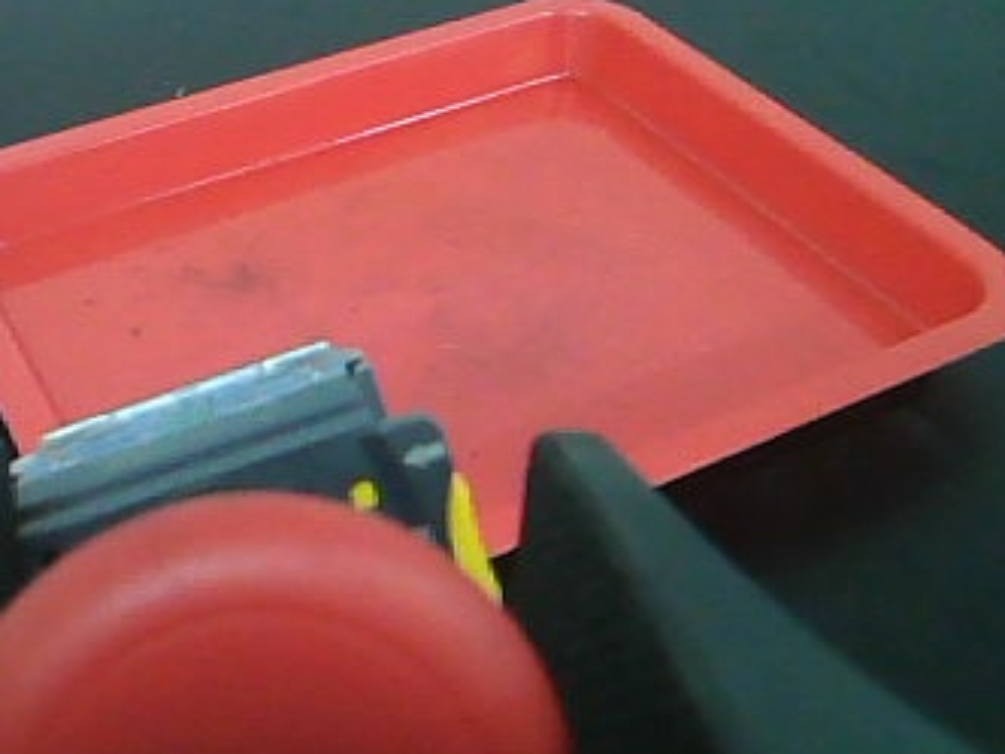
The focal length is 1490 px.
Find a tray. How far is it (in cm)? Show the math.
Location: (561, 222)
Edge pixels: (3, 418), (880, 172)
Size in the image = √((880 - 3)² + (418 - 172)²) = 911 px
True size ≈ 33.1 cm
Distance from the camera = focal length × true size / size in the image = 1490 × 33.1 / 911 = 54.1 cm
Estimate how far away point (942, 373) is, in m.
0.52
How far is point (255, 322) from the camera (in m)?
0.55
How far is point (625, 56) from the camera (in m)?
0.66
